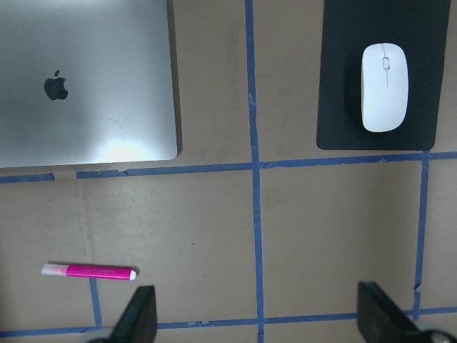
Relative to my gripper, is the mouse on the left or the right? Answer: right
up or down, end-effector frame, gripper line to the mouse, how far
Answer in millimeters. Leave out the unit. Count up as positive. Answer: 132
